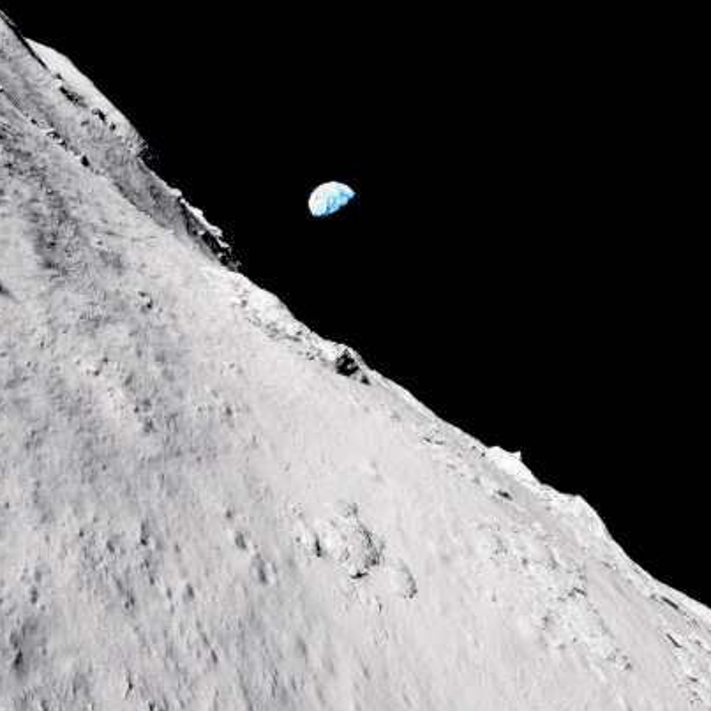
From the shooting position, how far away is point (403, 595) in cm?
2122

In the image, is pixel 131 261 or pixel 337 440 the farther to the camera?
pixel 131 261

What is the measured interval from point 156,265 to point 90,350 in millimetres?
17761

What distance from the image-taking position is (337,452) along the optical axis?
28.2m

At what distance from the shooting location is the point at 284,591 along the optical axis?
54.7 ft

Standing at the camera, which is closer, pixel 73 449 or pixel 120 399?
pixel 73 449

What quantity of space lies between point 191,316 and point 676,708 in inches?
1125

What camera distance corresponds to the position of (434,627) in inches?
825

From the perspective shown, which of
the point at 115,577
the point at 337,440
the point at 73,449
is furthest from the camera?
the point at 337,440

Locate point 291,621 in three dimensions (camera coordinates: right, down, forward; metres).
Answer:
(-1.71, 6.79, 15.78)

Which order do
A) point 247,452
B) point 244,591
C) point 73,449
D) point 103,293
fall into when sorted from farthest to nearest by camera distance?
point 103,293
point 247,452
point 244,591
point 73,449

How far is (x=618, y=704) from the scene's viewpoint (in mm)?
23947

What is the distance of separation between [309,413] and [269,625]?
15907 millimetres

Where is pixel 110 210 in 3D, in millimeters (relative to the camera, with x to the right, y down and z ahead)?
(-18583, -10992, 40776)

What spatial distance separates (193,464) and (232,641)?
655cm

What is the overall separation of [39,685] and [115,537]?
429cm

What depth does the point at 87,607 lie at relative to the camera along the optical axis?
10.6 m

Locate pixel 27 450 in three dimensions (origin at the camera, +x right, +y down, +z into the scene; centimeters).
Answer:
(-739, 207, 1279)

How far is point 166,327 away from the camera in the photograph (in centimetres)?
2696

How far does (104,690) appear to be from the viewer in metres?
9.58

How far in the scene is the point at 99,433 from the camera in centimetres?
1594

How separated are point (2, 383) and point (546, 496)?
140 feet

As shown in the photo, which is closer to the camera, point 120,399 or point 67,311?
point 120,399
